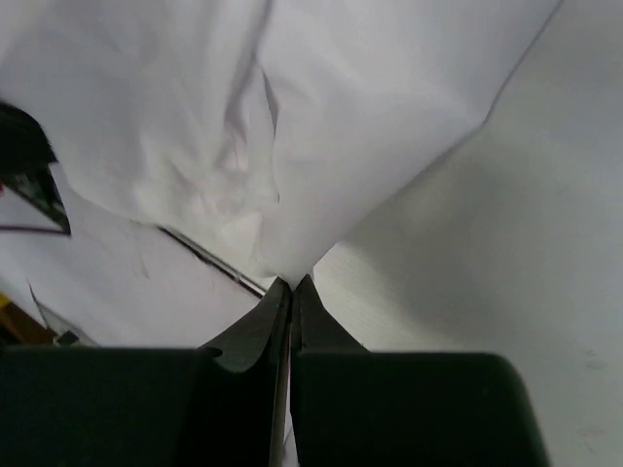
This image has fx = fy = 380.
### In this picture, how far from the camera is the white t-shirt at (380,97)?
0.139 m

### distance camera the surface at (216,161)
0.207 m

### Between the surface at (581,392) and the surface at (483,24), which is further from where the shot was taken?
the surface at (581,392)

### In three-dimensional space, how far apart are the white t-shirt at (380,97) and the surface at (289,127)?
0.044 m

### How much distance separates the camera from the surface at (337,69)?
0.142 m

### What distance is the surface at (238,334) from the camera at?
0.086 m

